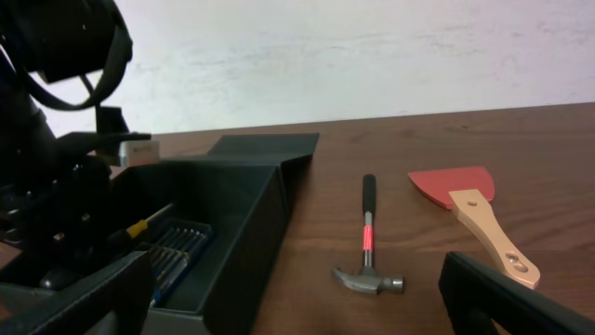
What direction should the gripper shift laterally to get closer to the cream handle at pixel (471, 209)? right
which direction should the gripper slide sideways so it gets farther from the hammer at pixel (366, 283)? left
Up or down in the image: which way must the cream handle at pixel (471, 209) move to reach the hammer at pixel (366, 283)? down
